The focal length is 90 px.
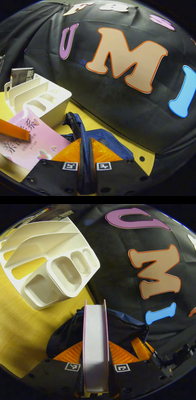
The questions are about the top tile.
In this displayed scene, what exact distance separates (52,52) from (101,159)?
842 mm

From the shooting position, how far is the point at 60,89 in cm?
40.5

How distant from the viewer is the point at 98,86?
0.467m

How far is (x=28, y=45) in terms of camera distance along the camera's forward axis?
1.744 feet

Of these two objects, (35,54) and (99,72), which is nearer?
(99,72)

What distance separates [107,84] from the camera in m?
0.435

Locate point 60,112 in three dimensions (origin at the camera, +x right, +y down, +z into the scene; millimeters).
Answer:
(-172, 76, 366)

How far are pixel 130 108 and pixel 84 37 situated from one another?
512 millimetres

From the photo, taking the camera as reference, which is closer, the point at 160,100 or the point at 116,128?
the point at 160,100

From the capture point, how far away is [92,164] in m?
0.062

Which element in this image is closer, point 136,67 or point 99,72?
point 136,67

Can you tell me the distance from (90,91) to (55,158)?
45.8 centimetres

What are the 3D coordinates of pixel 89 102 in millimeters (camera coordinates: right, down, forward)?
(-52, 32, 546)

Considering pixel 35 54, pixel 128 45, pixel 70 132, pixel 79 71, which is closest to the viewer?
pixel 128 45

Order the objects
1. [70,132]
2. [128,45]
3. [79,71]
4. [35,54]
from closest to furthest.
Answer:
[128,45] → [70,132] → [79,71] → [35,54]

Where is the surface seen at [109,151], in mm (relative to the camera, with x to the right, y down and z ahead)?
(17, 79, 92)

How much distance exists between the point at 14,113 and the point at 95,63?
50.9 cm

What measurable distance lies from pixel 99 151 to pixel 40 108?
300 millimetres

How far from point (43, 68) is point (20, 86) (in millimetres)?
500

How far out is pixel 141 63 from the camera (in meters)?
0.313

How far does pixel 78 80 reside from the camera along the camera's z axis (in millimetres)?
521

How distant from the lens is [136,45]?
0.287 meters

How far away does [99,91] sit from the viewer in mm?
476
